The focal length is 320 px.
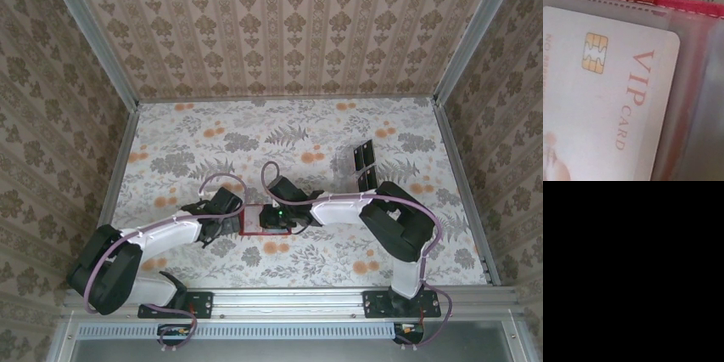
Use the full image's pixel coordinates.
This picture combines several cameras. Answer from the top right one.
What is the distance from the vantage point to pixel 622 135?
104 millimetres

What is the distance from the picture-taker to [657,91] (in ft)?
0.313

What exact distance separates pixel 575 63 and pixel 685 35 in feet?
0.138

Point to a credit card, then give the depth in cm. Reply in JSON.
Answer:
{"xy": [595, 131], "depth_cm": 11.1}

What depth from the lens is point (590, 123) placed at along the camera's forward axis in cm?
11.1

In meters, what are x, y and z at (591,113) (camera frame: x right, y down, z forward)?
(-0.015, 0.008, 0.111)

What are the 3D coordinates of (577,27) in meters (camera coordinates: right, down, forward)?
(-0.019, -0.022, 0.110)

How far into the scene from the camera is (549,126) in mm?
123

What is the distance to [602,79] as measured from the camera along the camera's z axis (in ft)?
0.349

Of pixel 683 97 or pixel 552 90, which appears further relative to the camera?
pixel 552 90

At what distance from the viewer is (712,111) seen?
0.286 ft

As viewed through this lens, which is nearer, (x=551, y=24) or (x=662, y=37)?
(x=662, y=37)

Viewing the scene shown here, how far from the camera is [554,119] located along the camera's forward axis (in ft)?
0.397

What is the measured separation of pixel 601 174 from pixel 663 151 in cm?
2.7

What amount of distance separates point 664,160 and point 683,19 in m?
0.043

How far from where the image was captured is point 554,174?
0.408 ft

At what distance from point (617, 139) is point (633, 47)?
0.031 meters
